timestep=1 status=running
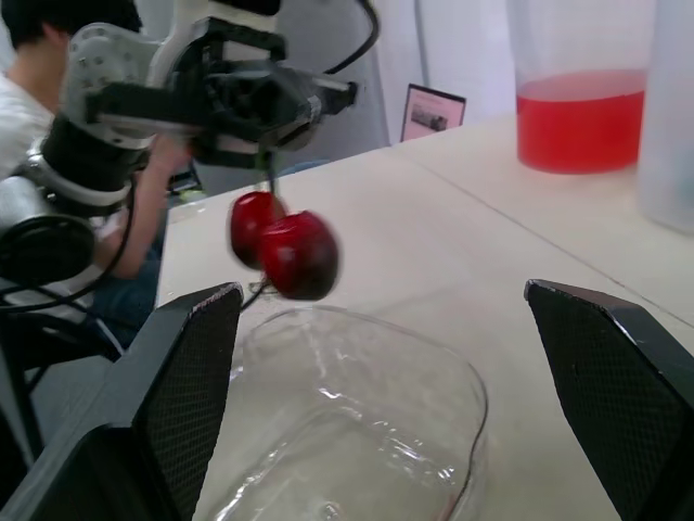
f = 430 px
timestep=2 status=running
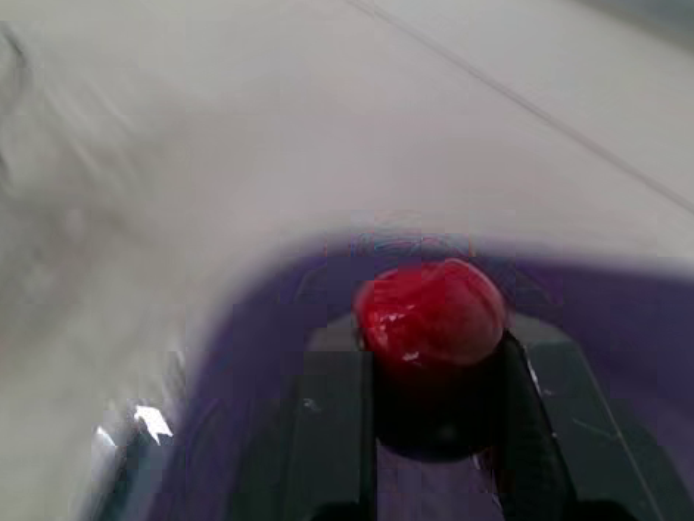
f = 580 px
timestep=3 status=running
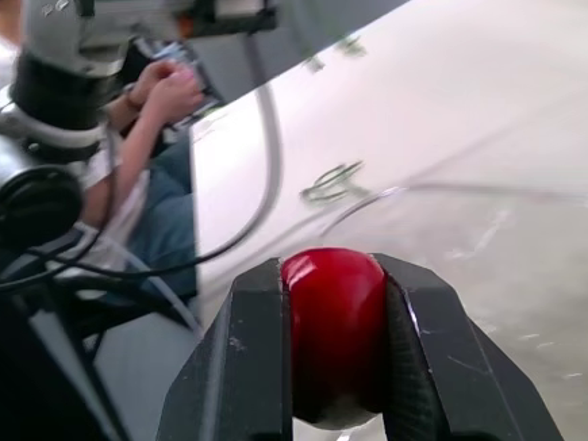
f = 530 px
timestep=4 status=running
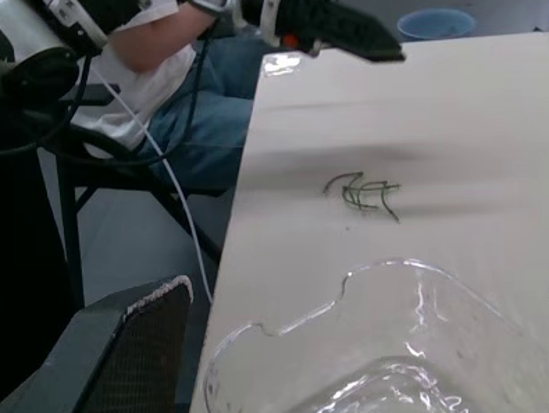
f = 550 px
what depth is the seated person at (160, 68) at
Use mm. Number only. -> 1053
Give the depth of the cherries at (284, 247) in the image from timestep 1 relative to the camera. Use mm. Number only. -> 138
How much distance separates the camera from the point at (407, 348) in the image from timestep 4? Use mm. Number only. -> 350
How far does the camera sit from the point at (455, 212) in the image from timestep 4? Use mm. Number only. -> 450
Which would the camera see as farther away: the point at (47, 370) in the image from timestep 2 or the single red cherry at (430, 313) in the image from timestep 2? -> point at (47, 370) in the image from timestep 2
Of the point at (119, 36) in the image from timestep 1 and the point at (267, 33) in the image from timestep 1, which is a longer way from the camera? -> point at (119, 36) in the image from timestep 1
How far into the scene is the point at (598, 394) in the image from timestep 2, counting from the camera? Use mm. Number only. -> 65
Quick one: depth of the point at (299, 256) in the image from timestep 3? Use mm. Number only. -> 88
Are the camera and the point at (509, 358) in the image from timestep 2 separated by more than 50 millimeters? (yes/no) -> yes
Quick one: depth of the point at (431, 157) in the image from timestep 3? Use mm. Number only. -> 391
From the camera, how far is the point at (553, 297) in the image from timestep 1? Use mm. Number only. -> 91
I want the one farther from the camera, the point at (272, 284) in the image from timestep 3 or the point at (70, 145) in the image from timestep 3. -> point at (70, 145) in the image from timestep 3
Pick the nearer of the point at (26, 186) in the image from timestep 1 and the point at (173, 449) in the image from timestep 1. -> point at (173, 449) in the image from timestep 1
